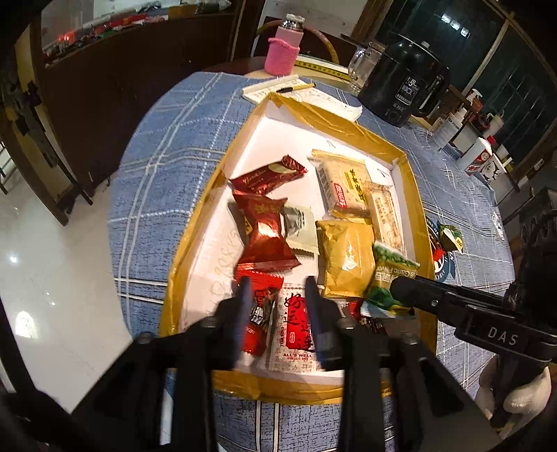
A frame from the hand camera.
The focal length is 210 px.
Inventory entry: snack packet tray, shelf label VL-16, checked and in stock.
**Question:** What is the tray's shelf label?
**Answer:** The tray's shelf label is VL-16.

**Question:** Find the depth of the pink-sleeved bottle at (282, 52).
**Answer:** around 40.6 cm

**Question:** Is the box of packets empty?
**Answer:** No, there are several packets in it.

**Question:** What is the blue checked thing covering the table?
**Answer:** A tablecloth.

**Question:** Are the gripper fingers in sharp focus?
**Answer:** No, the dark fingers in the foreground look blurry.

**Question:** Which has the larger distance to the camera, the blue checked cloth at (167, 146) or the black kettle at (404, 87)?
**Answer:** the black kettle

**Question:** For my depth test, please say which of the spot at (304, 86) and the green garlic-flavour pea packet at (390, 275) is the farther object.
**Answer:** the spot at (304, 86)

